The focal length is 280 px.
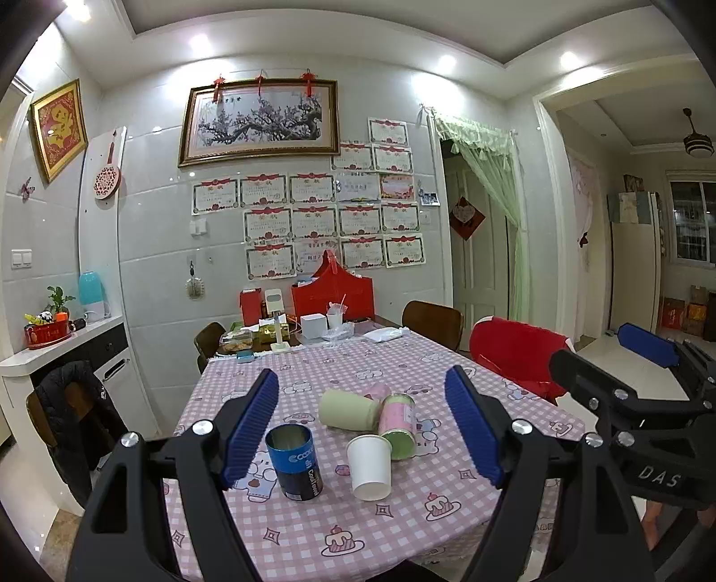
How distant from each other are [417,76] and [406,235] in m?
1.354

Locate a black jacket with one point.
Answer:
[72, 417]

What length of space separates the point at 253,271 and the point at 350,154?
3.016 ft

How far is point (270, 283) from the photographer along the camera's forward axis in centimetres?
149.6

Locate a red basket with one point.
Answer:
(334, 296)

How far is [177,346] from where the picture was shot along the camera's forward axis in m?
1.347

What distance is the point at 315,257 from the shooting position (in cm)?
156.3

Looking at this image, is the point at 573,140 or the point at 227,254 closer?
the point at 227,254

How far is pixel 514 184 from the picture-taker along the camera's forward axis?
78.92 inches

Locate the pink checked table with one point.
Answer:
(358, 537)

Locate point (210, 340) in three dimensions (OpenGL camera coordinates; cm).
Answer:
(-64.8, -17.8, -106.2)

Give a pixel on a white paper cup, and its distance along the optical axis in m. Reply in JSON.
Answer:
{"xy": [370, 466], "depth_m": 0.344}

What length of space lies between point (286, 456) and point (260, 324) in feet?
3.070

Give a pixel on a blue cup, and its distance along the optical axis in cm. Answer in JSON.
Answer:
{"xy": [293, 461], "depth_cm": 31.0}

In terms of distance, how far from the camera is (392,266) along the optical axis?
5.667ft

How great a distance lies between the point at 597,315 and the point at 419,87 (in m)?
2.964

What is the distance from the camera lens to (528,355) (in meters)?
0.782

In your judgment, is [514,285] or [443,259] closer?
[443,259]

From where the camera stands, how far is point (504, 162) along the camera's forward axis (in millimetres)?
1932

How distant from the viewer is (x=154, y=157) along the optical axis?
3.763ft

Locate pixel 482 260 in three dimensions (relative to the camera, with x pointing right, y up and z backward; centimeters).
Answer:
(116.4, 36.8, -246.3)

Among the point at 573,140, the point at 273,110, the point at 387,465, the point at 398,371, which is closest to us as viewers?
the point at 387,465

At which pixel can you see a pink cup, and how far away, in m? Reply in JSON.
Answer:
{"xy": [396, 425], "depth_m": 0.420}
